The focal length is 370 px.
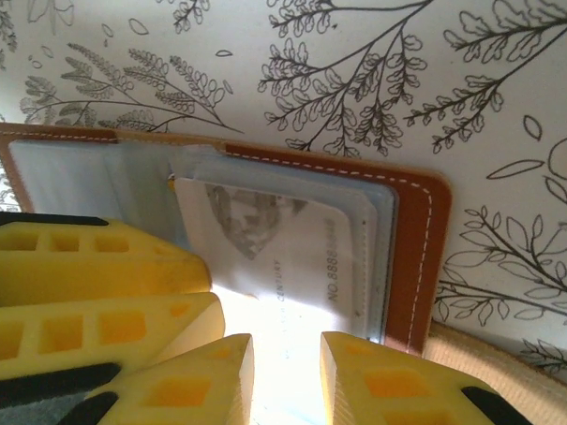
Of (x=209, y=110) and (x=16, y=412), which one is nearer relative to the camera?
(x=16, y=412)

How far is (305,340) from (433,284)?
4.3cm

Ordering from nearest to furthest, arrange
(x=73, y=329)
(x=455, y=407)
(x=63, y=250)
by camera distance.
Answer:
(x=455, y=407) < (x=73, y=329) < (x=63, y=250)

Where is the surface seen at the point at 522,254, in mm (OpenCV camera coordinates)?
(50, 9, 76)

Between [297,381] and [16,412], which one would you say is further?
[297,381]

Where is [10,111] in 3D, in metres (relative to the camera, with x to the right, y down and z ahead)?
(-0.117, -0.043, 0.154)

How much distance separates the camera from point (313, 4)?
2.92 inches

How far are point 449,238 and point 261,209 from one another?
45 millimetres

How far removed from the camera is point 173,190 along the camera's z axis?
0.112 m

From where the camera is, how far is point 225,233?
0.105m

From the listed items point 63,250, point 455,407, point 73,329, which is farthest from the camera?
point 63,250

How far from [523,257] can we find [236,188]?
0.220 feet

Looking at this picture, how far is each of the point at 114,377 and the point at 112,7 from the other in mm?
96

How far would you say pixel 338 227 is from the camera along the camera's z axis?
8.6 cm

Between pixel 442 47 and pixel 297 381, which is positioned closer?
pixel 442 47

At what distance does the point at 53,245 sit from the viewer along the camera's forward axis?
105 millimetres

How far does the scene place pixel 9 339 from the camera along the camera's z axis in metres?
0.074

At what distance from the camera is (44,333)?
7.6cm

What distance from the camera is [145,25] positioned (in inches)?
3.86

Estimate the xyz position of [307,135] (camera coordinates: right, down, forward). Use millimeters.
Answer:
(6, -19, 89)

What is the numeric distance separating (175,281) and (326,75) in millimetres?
76

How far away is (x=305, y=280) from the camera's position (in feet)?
0.321
